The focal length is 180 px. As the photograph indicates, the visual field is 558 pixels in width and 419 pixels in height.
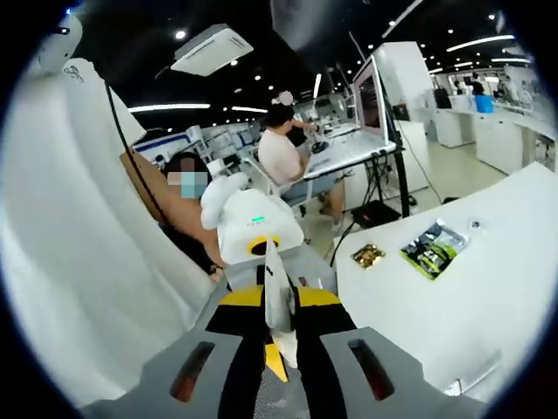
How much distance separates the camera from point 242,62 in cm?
265.3

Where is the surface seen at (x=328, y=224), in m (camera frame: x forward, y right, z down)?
(1.806, 0.480, 0.190)

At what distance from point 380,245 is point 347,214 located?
1496 mm

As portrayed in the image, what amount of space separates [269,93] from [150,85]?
3262 mm

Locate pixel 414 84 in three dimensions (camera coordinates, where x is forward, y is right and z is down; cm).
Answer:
(261.2, 300.4, -272.3)

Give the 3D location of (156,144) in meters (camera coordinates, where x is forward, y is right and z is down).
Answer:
(3.743, -3.155, -1.562)

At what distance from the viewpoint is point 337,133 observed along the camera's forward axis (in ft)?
4.045

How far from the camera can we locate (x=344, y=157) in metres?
0.466

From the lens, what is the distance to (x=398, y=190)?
1.774 metres

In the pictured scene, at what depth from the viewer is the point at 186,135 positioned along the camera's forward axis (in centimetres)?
444.2

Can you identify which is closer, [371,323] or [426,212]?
[371,323]

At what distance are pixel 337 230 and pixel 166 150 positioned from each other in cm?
449.4

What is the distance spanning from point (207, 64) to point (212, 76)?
1039 millimetres

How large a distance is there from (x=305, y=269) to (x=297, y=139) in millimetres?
2222

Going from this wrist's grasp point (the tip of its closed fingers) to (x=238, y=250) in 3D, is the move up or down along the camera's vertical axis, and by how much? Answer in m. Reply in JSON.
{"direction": "up", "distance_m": 0.019}

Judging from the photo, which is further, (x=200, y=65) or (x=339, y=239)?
(x=200, y=65)

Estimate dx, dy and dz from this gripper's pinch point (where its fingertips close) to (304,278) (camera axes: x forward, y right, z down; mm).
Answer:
(41, 12, 16)

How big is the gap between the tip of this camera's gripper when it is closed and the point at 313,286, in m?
0.049

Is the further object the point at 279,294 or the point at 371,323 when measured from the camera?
the point at 371,323

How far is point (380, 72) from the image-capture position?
10.849 feet

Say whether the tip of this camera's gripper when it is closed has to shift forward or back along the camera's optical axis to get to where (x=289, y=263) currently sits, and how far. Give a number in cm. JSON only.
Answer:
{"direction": "forward", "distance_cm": 4.8}

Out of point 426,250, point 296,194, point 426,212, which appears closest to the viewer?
point 426,250

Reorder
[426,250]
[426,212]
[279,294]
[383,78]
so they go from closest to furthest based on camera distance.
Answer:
[279,294] < [426,250] < [426,212] < [383,78]

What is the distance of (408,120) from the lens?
10.563 ft

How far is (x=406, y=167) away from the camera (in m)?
1.567

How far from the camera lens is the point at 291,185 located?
150.5 cm

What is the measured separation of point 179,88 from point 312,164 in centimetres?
359.8
